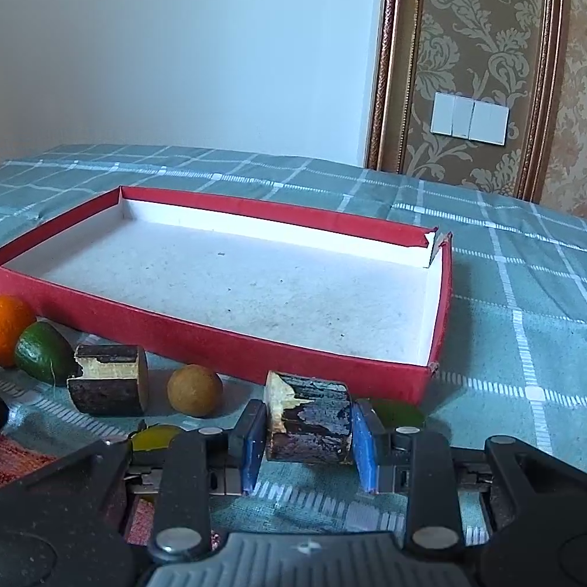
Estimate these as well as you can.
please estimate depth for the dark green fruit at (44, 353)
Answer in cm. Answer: 20.2 cm
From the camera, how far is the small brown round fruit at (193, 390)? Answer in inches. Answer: 7.8 in
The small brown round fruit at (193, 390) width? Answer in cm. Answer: 2.7 cm
